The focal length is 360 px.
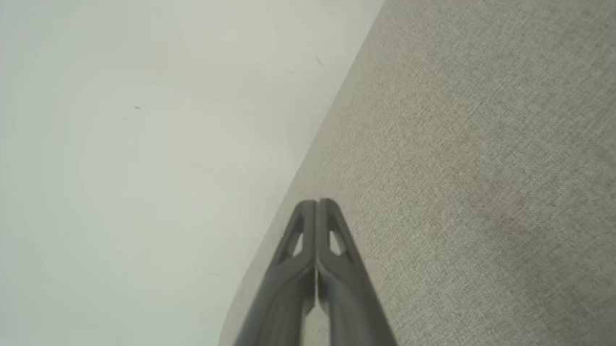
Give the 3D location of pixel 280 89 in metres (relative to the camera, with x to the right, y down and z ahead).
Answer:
(-0.044, -0.136, 0.595)

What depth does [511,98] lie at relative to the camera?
0.18 metres

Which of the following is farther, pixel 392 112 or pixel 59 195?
pixel 59 195

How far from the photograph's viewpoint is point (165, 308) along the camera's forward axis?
0.84 m

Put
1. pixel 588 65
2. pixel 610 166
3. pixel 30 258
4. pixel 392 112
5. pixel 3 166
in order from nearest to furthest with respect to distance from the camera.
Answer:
pixel 610 166, pixel 588 65, pixel 392 112, pixel 3 166, pixel 30 258

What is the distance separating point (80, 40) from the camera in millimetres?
542

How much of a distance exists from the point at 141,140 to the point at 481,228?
1.966ft

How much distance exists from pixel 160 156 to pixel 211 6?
268mm

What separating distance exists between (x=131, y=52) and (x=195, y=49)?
9.4cm

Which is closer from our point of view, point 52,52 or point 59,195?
point 52,52

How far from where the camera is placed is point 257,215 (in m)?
0.73

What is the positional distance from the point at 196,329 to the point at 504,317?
0.89 m

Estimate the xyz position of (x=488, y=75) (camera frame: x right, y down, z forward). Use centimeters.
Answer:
(10.3, -5.6, 19.9)

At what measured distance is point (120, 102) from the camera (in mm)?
597

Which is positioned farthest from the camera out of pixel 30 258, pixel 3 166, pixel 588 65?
pixel 30 258

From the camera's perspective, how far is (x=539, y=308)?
0.423 feet

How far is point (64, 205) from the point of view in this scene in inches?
26.96

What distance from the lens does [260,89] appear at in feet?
1.95

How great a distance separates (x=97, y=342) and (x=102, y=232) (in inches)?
14.35

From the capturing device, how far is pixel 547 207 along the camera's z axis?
0.14 meters

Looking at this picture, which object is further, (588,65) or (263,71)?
(263,71)

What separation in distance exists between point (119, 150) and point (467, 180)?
0.61 meters

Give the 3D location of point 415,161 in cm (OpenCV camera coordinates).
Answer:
(7.4, -0.8, 24.0)
